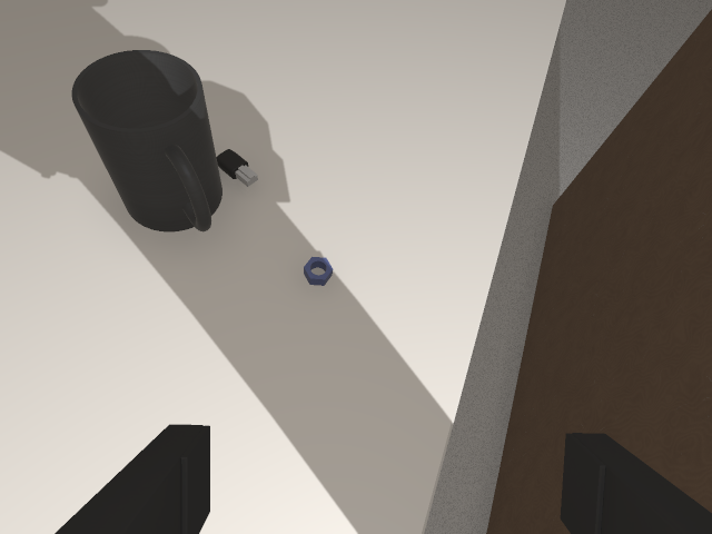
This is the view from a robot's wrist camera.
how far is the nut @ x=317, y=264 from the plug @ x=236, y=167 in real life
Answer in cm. 11.1 cm
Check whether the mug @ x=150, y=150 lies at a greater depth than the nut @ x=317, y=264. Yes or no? no
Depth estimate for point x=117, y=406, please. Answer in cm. 28.7 cm
